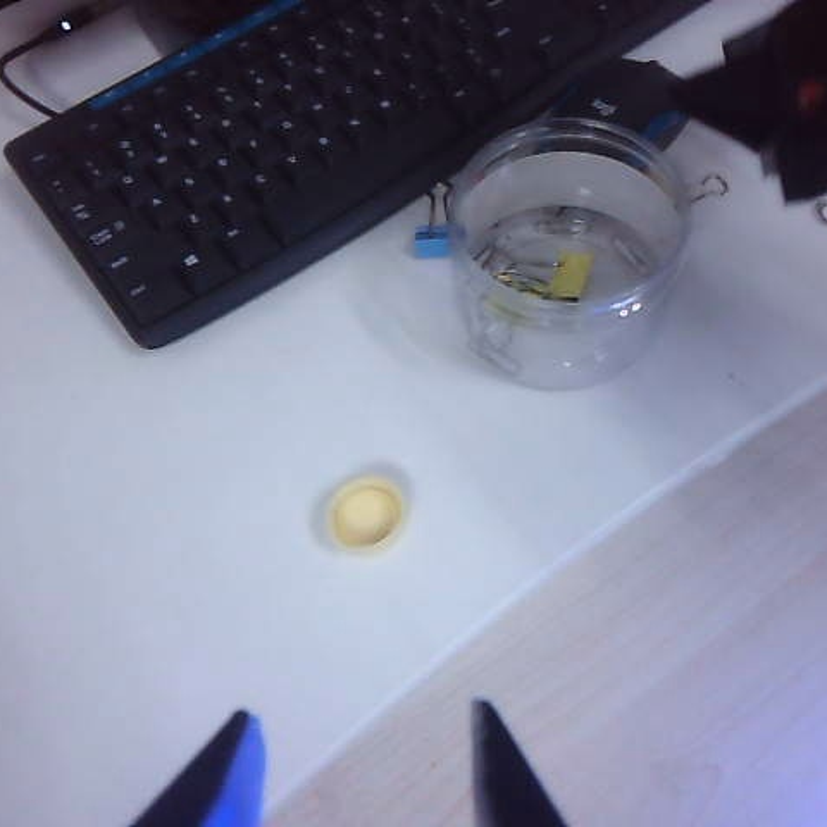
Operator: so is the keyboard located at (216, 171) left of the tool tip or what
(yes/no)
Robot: Yes.
